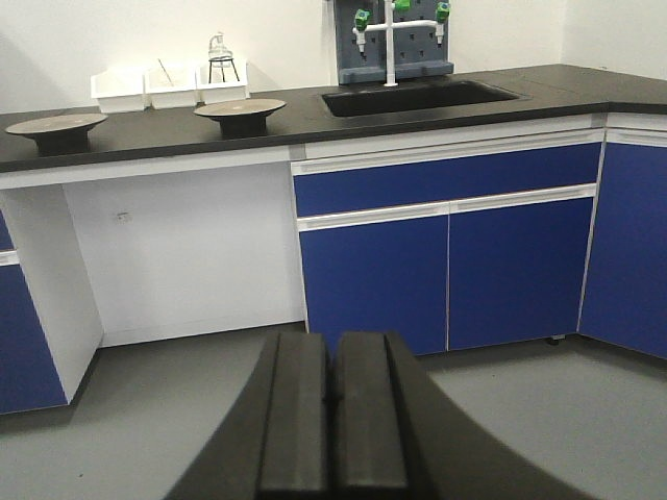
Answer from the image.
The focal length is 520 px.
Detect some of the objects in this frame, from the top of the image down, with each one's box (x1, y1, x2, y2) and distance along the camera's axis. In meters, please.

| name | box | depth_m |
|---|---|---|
| white lab faucet | [352, 0, 449, 86] | 1.667 |
| gray pegboard drying rack | [334, 0, 453, 84] | 1.842 |
| glass bottle | [208, 32, 233, 67] | 1.665 |
| white plastic tray | [196, 57, 250, 104] | 1.633 |
| white plastic tray | [144, 65, 198, 109] | 1.749 |
| white plastic tray | [91, 68, 150, 114] | 1.731 |
| black sink | [322, 81, 522, 117] | 1.699 |
| blue cabinet | [580, 144, 667, 357] | 1.390 |
| blue cabinet | [448, 198, 593, 349] | 1.417 |
| blue cabinet | [300, 216, 447, 354] | 1.374 |

